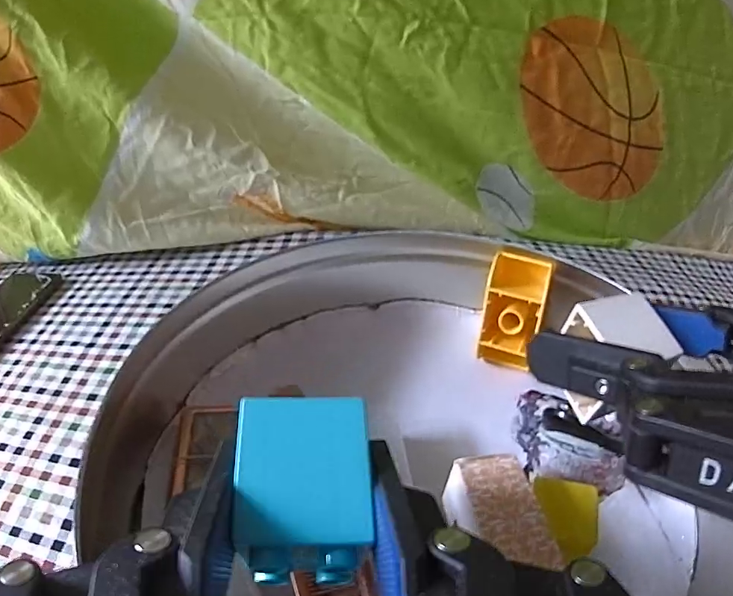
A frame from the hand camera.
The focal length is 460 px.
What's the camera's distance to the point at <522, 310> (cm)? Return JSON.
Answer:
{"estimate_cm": 22.7}
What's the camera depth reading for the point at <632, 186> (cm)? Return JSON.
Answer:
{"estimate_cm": 36.3}
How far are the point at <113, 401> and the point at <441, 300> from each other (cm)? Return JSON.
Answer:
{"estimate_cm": 19.8}
